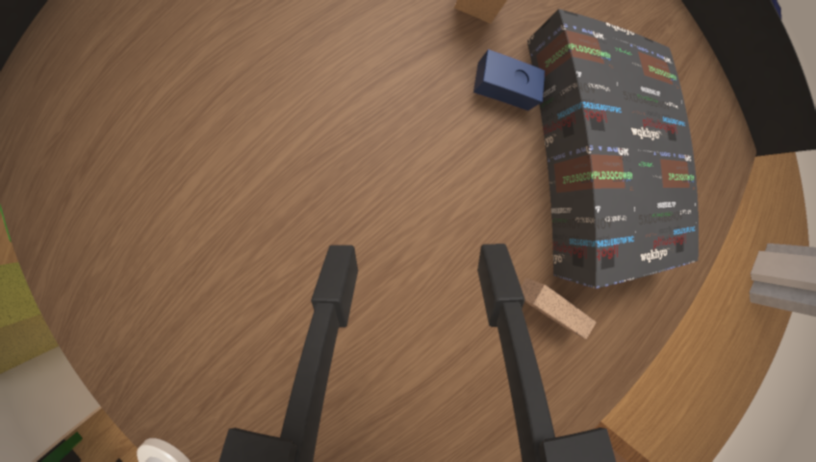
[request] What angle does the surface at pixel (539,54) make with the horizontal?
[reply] 90 deg
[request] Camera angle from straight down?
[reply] 8 deg
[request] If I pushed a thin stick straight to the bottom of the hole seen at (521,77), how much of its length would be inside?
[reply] 4 mm
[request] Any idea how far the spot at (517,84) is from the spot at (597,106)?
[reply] 77 mm
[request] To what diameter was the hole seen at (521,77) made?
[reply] 16 mm
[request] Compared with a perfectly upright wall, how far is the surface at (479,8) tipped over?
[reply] 0 deg
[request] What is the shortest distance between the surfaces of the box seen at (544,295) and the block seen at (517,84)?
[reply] 171 mm
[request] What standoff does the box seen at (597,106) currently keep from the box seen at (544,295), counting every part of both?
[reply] 18 mm
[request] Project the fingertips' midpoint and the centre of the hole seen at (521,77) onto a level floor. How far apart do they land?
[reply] 194 mm
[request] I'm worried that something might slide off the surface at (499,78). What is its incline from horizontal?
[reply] 0 deg
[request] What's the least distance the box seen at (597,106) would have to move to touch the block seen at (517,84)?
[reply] 5 mm
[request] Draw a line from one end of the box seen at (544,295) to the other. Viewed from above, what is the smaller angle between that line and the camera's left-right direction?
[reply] 33 deg
